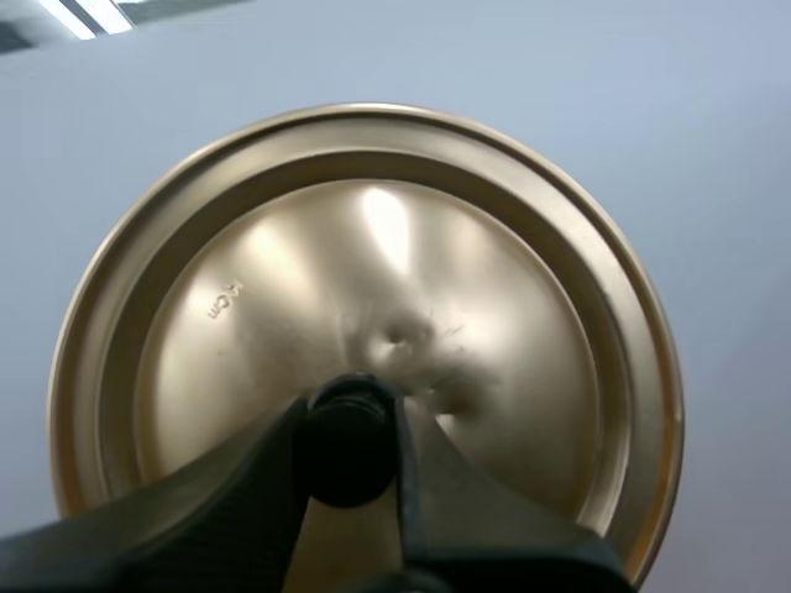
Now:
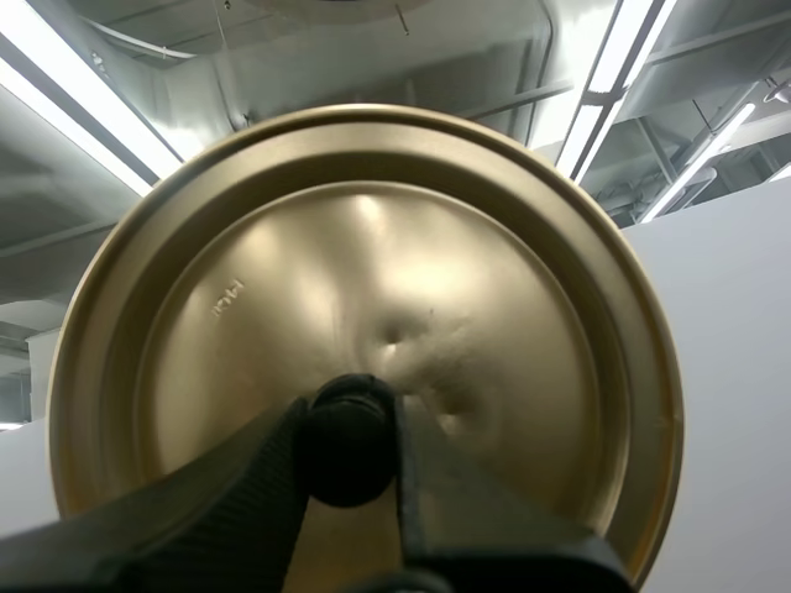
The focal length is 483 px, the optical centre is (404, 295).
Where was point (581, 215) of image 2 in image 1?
moved
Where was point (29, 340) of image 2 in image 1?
out of view
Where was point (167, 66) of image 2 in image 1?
out of view
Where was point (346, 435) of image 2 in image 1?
moved
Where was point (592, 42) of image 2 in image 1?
out of view
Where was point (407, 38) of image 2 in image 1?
out of view
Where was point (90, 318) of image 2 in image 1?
moved
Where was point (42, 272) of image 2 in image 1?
out of view
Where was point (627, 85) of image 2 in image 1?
out of view
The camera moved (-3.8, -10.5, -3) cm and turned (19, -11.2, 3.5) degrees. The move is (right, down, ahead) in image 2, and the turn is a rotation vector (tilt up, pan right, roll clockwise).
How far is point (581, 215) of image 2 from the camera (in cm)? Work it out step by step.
Match in image 1: it moved, so can't triangulate
Depth by eye ≈ 14.5 cm
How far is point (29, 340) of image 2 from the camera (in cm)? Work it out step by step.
Match in image 1: out of view, so can't triangulate
Depth by eye ≈ 361.1 cm
